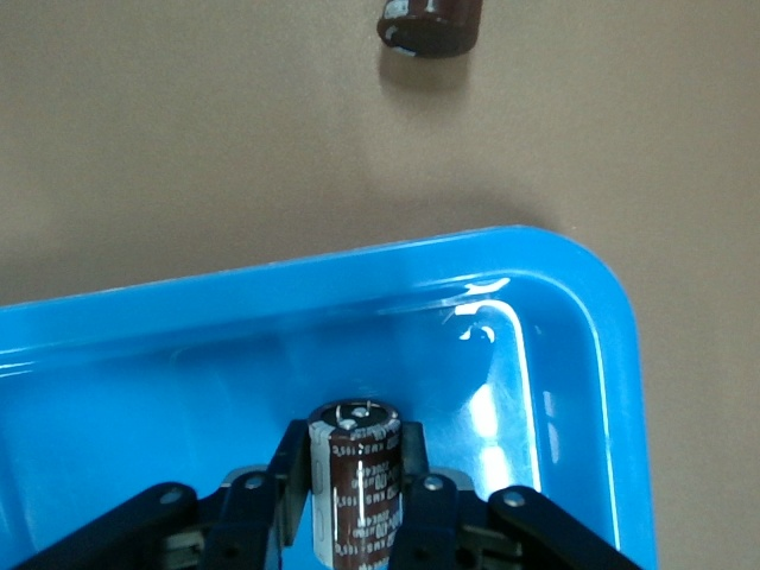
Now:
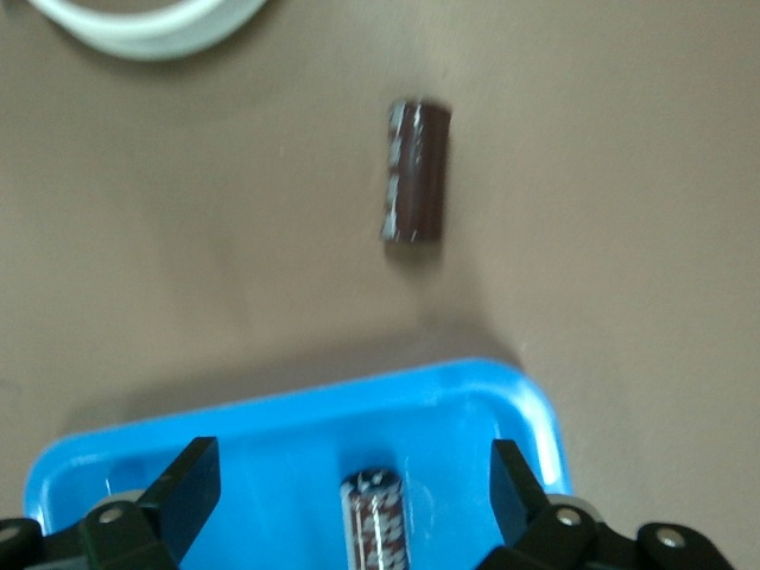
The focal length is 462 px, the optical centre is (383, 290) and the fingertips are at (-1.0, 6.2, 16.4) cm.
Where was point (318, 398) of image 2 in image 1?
[273, 277]
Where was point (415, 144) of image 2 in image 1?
out of view
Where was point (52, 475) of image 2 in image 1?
out of view
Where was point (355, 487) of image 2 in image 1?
[334, 426]
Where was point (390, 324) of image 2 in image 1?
[381, 185]
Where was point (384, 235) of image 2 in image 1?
[388, 14]
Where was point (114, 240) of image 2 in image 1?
out of view
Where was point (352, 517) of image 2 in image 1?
[330, 470]
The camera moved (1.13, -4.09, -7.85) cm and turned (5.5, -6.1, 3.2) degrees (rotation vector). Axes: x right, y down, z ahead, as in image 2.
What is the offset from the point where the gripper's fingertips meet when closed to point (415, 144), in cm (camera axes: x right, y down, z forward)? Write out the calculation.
Match in image 1: out of view, so can't triangulate
Depth by eye ≈ 20.0 cm
Right of the camera = (x - centre x) · depth / focal length = (415 - 383) · 20.0 / 462 = 1.4 cm
Down from the camera = (y - centre y) · depth / focal length = (144 - 290) · 20.0 / 462 = -6.3 cm
From the fingertips = (right, down, depth) - fingertips = (1.4, -6.3, 20.0) - (-1.0, 6.2, 16.4) = (2.4, -12.5, 3.6) cm
Between the fingers? no
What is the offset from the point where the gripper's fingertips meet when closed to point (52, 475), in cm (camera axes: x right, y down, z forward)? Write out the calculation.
Match in image 1: out of view, so can't triangulate
Depth by eye ≈ 22.5 cm
Right of the camera ≈ -16.3 cm
Down from the camera ≈ 9.1 cm
From the fingertips = (right, down, depth) - fingertips = (-16.3, 9.1, 22.5) - (-1.0, 6.2, 16.4) = (-15.3, 2.9, 6.1) cm
Between the fingers? no
